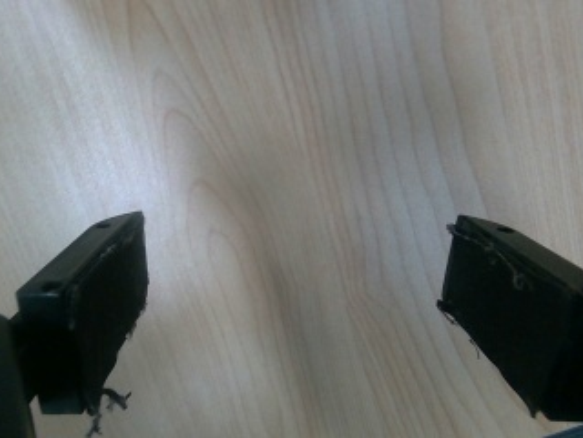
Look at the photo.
Compute the depth of the surface at <53, 338> in camera coordinates.
Answer: 6.3 cm
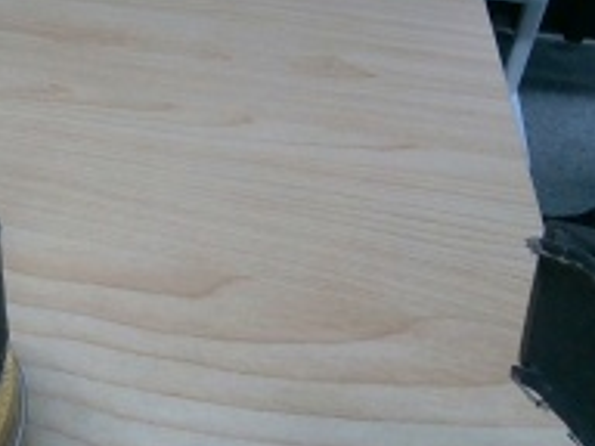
Compute the depth of the surface at <323, 202> in camera coordinates.
Answer: 23.4 cm
